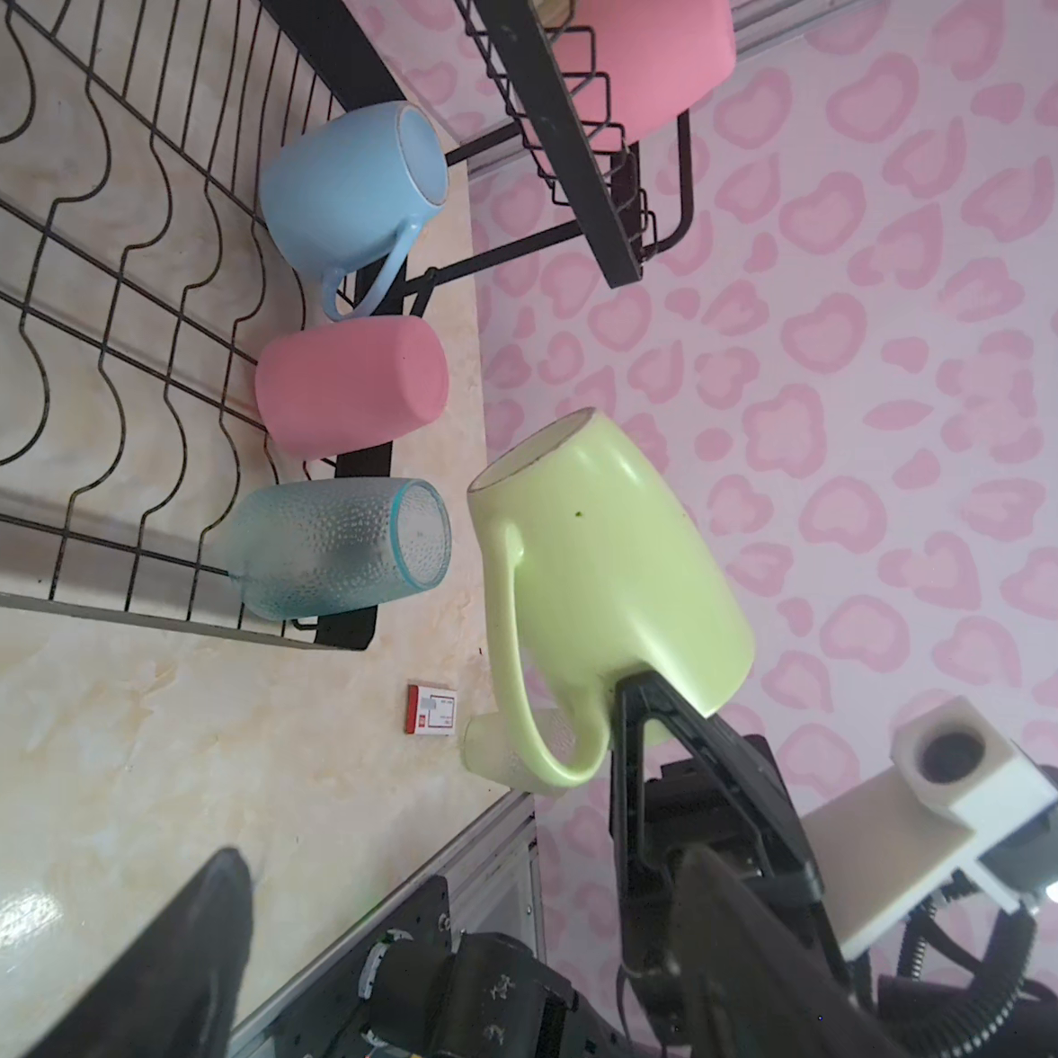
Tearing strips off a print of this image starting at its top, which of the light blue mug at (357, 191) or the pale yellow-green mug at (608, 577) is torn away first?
the light blue mug
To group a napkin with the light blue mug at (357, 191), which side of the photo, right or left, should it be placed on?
left
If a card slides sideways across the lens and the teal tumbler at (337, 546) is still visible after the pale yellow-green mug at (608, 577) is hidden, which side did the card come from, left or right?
right
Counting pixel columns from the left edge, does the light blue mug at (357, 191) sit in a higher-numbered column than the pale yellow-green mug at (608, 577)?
no
